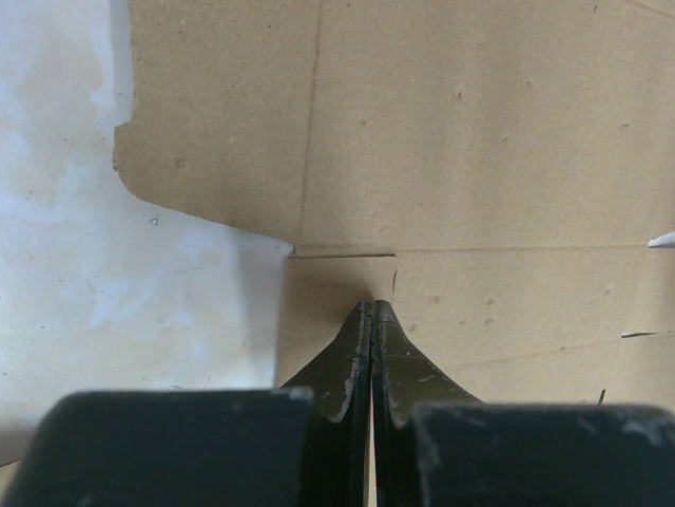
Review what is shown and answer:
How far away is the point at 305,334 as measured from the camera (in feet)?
0.489

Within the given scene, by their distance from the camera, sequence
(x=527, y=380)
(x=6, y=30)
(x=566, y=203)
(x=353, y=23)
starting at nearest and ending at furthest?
(x=6, y=30) → (x=353, y=23) → (x=566, y=203) → (x=527, y=380)

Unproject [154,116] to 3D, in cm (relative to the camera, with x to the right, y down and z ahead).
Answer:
(-4.4, -3.3, 11.3)

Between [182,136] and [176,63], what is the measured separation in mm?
17

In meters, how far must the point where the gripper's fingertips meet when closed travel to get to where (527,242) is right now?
0.071

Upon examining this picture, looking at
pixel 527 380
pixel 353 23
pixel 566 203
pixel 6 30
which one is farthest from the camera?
pixel 527 380

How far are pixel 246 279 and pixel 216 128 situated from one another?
43 millimetres

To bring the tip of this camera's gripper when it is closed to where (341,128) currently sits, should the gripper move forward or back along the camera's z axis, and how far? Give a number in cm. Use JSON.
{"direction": "back", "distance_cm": 1.8}

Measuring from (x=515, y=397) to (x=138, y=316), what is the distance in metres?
0.159

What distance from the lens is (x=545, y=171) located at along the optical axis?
164 millimetres

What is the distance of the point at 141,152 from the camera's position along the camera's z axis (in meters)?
0.115

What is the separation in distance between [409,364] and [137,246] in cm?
7.7

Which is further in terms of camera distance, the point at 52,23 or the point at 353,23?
the point at 353,23

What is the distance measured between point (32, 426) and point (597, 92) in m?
0.210

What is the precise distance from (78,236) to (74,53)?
0.138ft

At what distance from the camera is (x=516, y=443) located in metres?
0.030

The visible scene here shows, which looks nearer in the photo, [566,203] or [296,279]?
[296,279]

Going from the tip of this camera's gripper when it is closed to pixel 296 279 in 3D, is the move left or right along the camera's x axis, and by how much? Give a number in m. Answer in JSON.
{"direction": "left", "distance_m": 0.023}

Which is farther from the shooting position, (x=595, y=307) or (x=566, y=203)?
(x=595, y=307)

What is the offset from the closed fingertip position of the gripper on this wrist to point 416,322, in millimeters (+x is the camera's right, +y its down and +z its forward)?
(17, 6, 15)

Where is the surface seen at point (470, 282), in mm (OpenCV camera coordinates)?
(50, 11, 167)

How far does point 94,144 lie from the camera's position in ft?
0.364

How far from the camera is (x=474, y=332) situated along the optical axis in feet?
0.577

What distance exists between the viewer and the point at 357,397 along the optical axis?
75mm

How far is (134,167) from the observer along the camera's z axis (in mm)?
115

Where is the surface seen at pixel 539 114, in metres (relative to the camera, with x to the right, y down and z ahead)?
(0.071, -0.049, 0.154)

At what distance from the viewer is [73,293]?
12.0 cm
